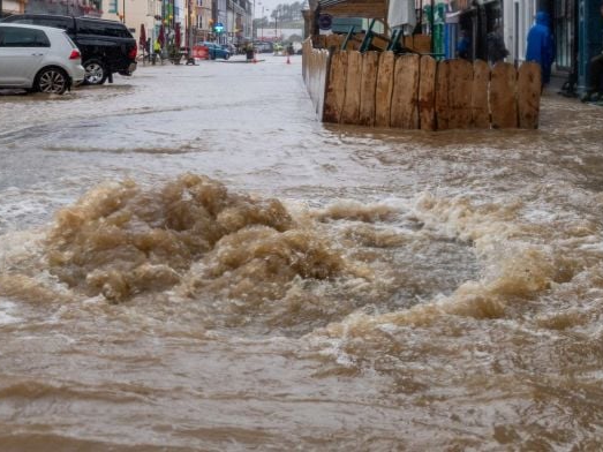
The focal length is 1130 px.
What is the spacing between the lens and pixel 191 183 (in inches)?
267

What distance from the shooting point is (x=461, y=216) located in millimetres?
7369

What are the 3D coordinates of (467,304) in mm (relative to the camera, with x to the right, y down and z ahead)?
(735, 350, 5025)

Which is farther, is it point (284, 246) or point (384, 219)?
point (384, 219)

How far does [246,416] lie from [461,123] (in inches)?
443

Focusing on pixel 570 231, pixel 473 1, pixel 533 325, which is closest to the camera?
pixel 533 325

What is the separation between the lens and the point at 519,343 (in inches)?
176

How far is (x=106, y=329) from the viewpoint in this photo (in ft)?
15.2

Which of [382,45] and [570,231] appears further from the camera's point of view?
[382,45]

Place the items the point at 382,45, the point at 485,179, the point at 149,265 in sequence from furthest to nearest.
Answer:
the point at 382,45 > the point at 485,179 > the point at 149,265

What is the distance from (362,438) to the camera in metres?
3.44

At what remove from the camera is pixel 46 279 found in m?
5.50

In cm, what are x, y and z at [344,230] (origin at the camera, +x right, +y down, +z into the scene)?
(26, 2, 689)

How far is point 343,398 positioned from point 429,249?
2.76 m

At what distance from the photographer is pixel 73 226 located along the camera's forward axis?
20.9 ft

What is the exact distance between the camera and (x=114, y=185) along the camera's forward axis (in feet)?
22.3

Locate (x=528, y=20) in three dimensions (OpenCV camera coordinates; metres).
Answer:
(5.38, -4.87, 26.91)

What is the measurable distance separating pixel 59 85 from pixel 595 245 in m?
17.9

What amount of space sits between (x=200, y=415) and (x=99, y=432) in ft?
1.16

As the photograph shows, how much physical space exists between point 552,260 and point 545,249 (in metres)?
0.27

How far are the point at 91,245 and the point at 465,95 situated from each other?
9.27 meters

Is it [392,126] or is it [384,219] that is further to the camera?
[392,126]

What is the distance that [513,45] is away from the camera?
2897 centimetres
